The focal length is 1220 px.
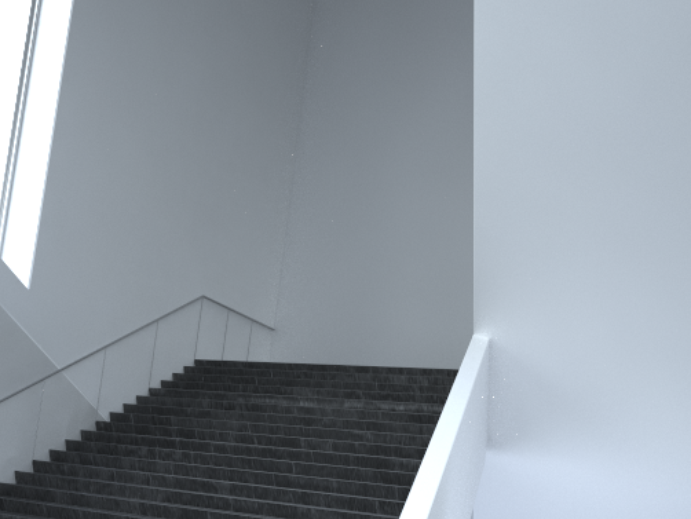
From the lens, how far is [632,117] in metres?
11.8

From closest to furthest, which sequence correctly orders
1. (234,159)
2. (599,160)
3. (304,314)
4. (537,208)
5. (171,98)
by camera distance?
(599,160) < (537,208) < (171,98) < (234,159) < (304,314)

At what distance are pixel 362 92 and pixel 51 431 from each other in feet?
34.1

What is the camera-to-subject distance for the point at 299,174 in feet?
80.6

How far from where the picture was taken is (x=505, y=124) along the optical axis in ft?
42.4

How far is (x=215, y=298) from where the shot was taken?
2138 centimetres

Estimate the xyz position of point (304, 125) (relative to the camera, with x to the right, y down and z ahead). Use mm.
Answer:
(-820, -2673, 24781)

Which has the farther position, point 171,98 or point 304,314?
point 304,314

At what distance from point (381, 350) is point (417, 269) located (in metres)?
1.63

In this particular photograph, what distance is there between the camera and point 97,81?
17.4 metres

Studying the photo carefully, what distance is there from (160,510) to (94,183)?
5.55m

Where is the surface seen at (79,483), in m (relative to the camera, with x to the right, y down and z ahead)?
(-3.33, 2.80, 15.06)

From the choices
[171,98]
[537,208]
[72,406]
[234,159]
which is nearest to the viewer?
[537,208]

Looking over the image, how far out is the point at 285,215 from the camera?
24361 millimetres

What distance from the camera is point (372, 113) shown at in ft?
78.4

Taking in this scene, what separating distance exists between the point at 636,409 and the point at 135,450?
6515 mm

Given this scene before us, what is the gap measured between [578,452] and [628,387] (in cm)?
174

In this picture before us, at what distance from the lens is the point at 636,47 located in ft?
37.1

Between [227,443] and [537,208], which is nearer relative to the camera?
[537,208]

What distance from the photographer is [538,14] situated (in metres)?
11.8

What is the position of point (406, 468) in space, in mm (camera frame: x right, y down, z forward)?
(717, 2449, 14170)

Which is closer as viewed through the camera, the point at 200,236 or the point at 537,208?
the point at 537,208

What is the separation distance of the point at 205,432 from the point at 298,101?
394 inches
